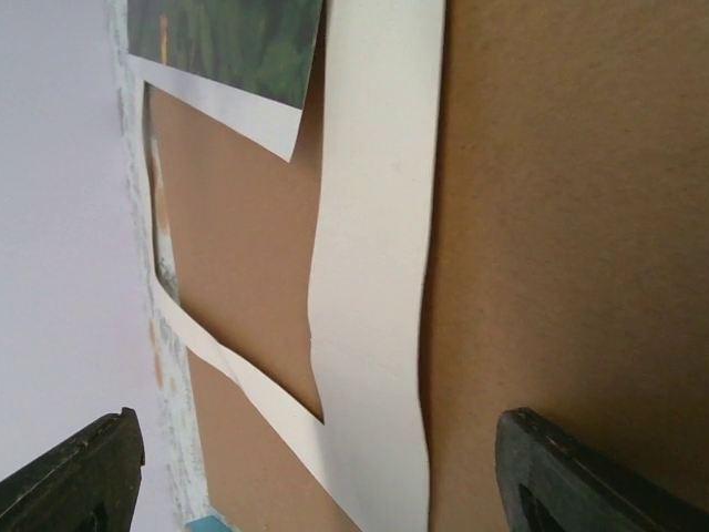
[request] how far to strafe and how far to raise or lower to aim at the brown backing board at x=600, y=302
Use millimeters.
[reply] right 47 millimetres and up 32 millimetres
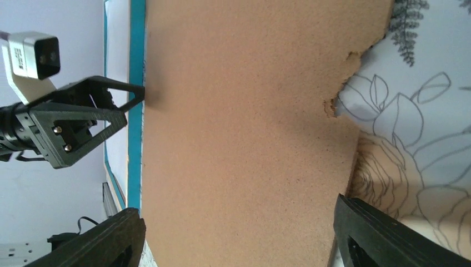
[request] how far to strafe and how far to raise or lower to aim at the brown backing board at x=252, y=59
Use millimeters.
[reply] right 5 millimetres and up 52 millimetres
